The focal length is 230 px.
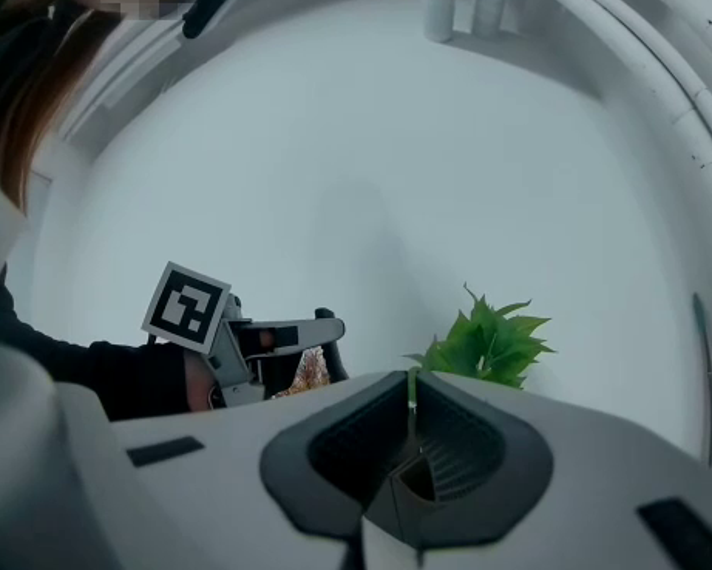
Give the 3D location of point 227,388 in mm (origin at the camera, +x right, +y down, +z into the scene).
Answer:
(-125, 99, 216)

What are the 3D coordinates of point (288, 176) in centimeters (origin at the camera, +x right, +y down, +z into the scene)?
(-21.1, -31.2, 65.8)

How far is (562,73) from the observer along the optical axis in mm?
435

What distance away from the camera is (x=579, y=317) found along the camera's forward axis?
1.335 ft

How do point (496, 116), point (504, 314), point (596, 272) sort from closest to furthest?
1. point (504, 314)
2. point (596, 272)
3. point (496, 116)

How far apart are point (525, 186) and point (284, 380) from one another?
2.183 feet

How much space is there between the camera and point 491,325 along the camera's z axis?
0.311 meters

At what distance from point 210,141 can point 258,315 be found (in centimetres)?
72.7

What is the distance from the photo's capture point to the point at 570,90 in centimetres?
42.8

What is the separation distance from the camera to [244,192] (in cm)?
69.7

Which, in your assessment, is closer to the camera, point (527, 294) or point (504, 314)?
point (504, 314)

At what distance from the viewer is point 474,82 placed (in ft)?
1.739

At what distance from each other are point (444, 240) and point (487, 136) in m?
0.345

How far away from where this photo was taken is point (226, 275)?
679mm

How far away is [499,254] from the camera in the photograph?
0.478 meters

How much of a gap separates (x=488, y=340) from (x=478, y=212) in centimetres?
34.1

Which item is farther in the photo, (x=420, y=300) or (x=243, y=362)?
(x=420, y=300)

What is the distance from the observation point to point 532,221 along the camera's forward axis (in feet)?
1.507

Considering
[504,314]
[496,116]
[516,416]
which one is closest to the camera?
[516,416]

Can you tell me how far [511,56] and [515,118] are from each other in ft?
1.183

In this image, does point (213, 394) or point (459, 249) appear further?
point (459, 249)

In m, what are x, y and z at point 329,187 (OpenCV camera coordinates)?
(-0.079, -0.262, 0.615)

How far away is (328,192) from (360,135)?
0.203 m
